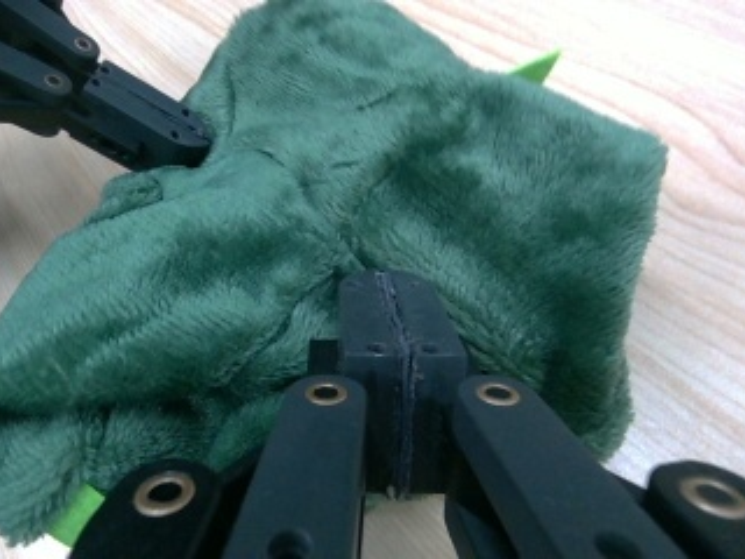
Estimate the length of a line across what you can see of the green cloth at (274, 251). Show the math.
Real size ≈ 13.0 cm
Edges: (19, 289), (655, 196)
Apparent size = √((655 - 19)² + (289 - 196)²) = 643 px
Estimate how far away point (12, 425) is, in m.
0.091
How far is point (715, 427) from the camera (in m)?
0.122
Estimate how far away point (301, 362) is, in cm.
10.5
